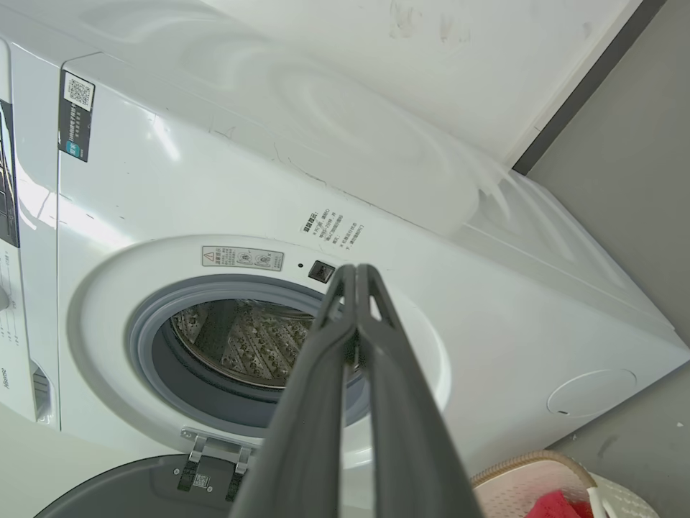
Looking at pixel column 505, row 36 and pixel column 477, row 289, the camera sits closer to pixel column 477, row 289.
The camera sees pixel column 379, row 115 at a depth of 591 millimetres.
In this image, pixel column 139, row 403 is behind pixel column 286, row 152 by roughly 234 millimetres.
